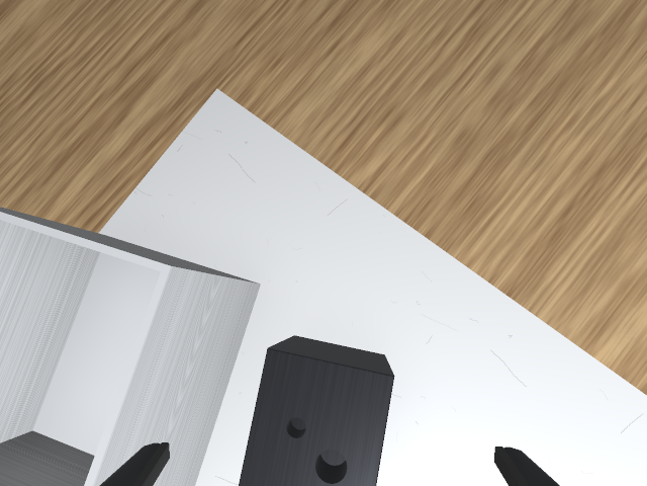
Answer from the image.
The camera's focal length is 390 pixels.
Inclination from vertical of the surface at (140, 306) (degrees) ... 90
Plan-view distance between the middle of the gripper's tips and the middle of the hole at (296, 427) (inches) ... 1
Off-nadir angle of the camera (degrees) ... 10
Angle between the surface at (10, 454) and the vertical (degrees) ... 0
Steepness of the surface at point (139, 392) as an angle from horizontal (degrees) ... 90
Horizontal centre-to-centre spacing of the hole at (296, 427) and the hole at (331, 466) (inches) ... 1
